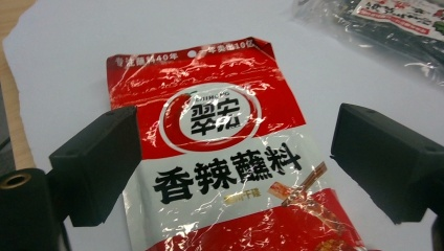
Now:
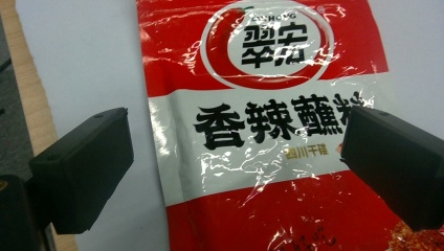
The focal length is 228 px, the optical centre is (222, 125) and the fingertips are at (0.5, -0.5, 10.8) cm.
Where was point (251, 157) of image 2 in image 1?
[198, 205]
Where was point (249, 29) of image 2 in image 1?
[195, 108]
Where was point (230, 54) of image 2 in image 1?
[182, 128]
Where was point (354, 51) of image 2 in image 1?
[277, 112]
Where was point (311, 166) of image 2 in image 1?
[246, 207]
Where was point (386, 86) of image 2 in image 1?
[306, 135]
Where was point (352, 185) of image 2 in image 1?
[282, 219]
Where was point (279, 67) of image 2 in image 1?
[220, 132]
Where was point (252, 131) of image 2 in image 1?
[199, 185]
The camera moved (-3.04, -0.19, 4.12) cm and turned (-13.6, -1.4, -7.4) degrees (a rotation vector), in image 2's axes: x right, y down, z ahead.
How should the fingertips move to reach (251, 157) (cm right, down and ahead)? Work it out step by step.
Same point in image 1: (198, 205)
Lens distortion: small
Without the rotation = (198, 205) rotated by (13.6, 1.4, 7.4) degrees = (199, 145)
Shift in x = 199 - 251 = -52 px
Pixels from centre = 199 - 222 = -23 px
Depth = (focal length × move right - pixels from centre × move ahead) / shift = (228 × (-3.04) - (-23) × 4.12) / (-52) = (-693.12 - (-94.76)) / (-52) = -598.36 / (-52) = 11.5 cm
Right of the camera = (x - centre x) × depth / focal length = (251 - 222) × 11.5 / 228 = 1.5 cm
Down from the camera = (y - centre y) × depth / focal length = (157 - 125) × 11.5 / 228 = 1.6 cm
Offset = (right, down, depth) - fingertips = (1.5, 1.6, 11.5) - (0.5, -0.5, 10.8) = (1.0, 2.1, 0.7) cm
Between the fingers? no
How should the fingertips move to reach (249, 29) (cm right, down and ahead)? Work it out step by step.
Same point in image 1: (195, 108)
Lens distortion: small
Without the rotation = (195, 108) rotated by (13.6, 1.4, 7.4) degrees = (206, 49)
Shift in x = 206 - 249 = -43 px
Pixels from centre = 206 - 222 = -16 px
Depth = (focal length × move right - pixels from centre × move ahead) / shift = (228 × (-3.04) - (-16) × 4.12) / (-43) = (-693.12 - (-65.92)) / (-43) = -627.2 / (-43) = 14.6 cm
Right of the camera = (x - centre x) × depth / focal length = (249 - 222) × 14.6 / 228 = 1.7 cm
Down from the camera = (y - centre y) × depth / focal length = (29 - 125) × 14.6 / 228 = -6.1 cm
Offset = (right, down, depth) - fingertips = (1.7, -6.1, 14.6) - (0.5, -0.5, 10.8) = (1.2, -5.6, 3.8) cm
Between the fingers? no
